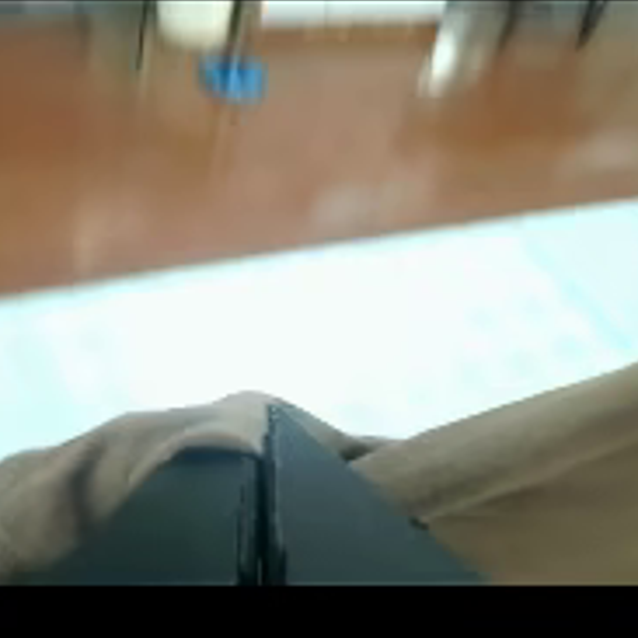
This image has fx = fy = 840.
Input: Which of these two is further from the camera: point (287, 385), point (479, 245)?
Output: point (479, 245)
Input: Tell me the distance from the camera to point (576, 332). In cm, please. A rough figure will do. Just the number.
Output: 105
Input: What distance separates point (482, 291) from the camera? In cm, please. A rough figure will do. Just the number.
Output: 106
Input: Determine the distance from point (374, 332) to point (482, 291). In cm, please. A rough figure will do. Just the number.
Output: 18
Input: How far is point (287, 385) away from point (479, 245)? In cm, please. A rough figure will do. Just the number.
Output: 39
Input: Please report the distance between the lens and point (346, 270). In cm, please. A rough figure will do. Just the number.
Output: 103
